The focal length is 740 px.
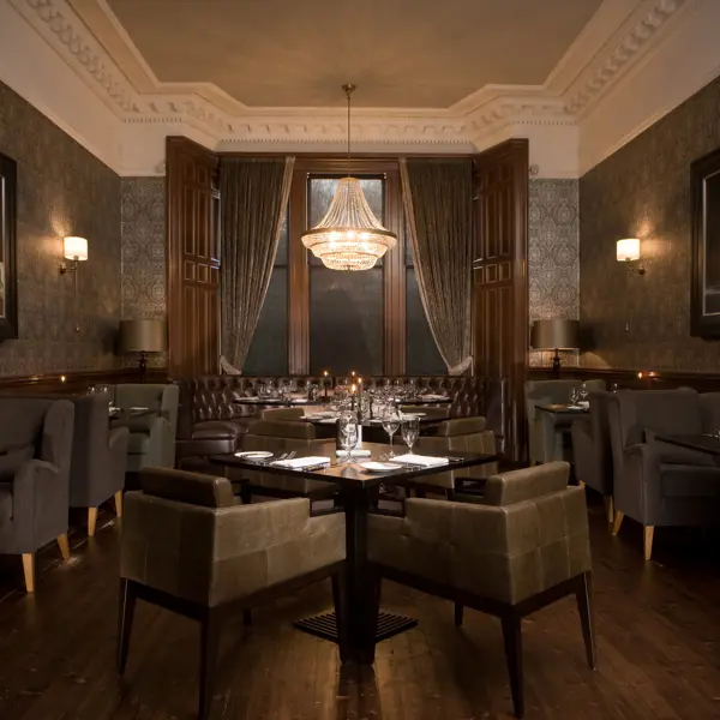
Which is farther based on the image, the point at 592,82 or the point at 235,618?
the point at 592,82

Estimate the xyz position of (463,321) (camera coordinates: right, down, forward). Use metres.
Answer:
(1.27, -0.48, 9.10)

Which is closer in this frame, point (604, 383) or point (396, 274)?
point (604, 383)

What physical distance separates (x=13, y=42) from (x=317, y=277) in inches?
176

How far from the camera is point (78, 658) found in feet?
10.1

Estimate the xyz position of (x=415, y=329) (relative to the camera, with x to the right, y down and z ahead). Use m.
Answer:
(0.71, -0.39, 9.45)

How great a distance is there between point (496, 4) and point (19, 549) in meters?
5.55

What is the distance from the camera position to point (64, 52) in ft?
21.7

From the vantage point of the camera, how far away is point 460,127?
9.05 metres

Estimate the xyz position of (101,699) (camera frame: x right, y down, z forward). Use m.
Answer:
(-0.94, 1.24, 2.70)

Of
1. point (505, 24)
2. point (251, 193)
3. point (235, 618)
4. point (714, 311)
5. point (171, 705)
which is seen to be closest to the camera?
point (171, 705)

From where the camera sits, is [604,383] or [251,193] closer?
[604,383]

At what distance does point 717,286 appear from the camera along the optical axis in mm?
5477

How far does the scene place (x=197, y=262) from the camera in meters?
8.82

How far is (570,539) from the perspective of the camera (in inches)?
110

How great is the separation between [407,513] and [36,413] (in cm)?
272

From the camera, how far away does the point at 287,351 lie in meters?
9.27

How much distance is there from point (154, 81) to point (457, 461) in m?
6.35

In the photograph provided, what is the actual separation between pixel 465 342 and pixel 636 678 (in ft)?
21.1

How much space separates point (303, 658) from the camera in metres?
3.05

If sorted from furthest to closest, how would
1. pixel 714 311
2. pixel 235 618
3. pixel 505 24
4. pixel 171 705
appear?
pixel 505 24 → pixel 714 311 → pixel 235 618 → pixel 171 705

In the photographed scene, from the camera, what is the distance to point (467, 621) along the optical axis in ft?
11.4

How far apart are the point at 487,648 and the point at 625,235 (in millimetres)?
5223
